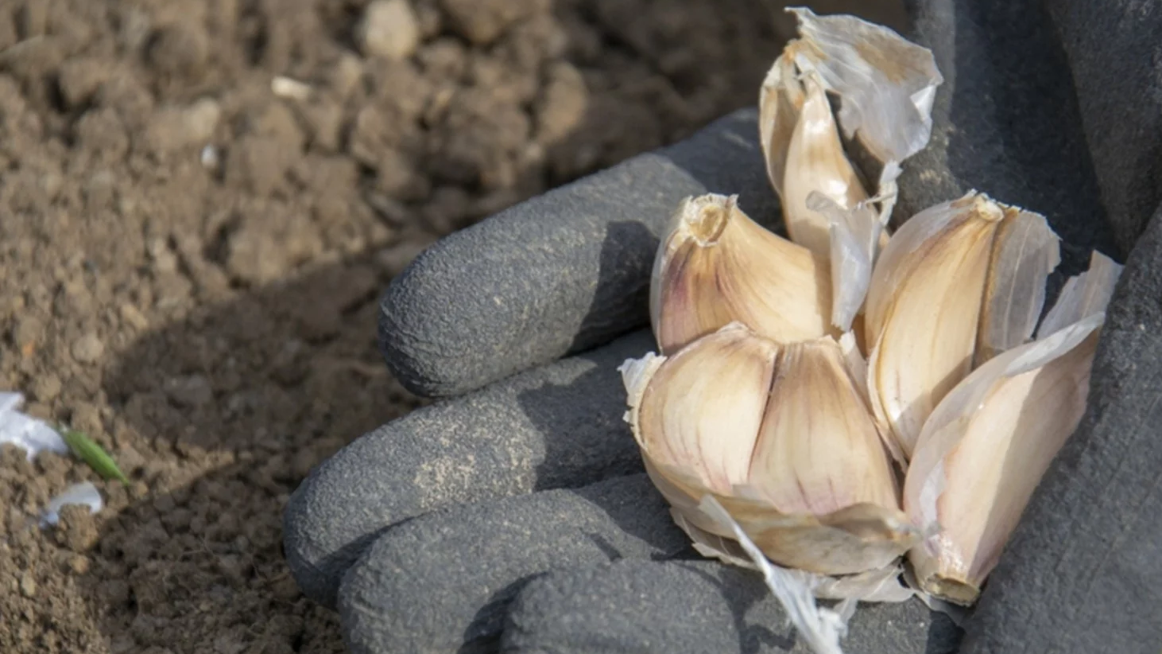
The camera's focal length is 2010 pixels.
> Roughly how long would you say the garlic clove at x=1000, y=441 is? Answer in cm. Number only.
3.6
